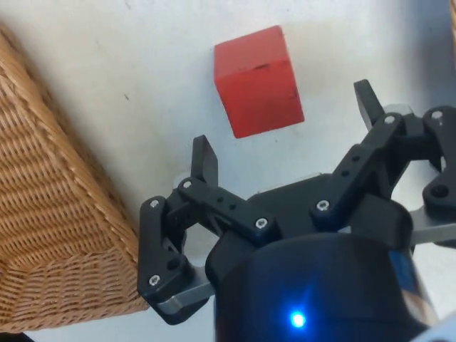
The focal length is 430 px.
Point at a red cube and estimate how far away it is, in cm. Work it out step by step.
Location: (258, 80)
Opposite edges: (243, 36), (268, 130)
Size in pixels = √((268 − 243)² + (130 − 36)²) = 97 px
Actual size ≈ 6.6 cm
Distance = focal length × actual size / size in pixels = 430 × 6.6 / 97 = 29.3 cm
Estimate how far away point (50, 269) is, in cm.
44.6
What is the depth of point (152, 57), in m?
0.312
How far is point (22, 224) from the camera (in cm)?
41.0
